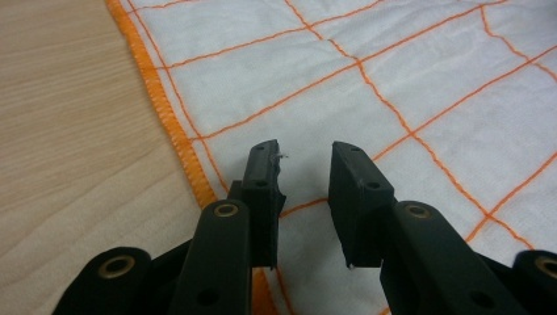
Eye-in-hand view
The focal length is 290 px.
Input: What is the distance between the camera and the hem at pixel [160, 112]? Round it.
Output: roughly 0.13 m
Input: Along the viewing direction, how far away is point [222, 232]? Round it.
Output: roughly 0.06 m
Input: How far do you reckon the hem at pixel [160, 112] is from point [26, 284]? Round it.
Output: roughly 0.08 m
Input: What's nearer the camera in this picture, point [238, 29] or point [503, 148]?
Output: point [503, 148]
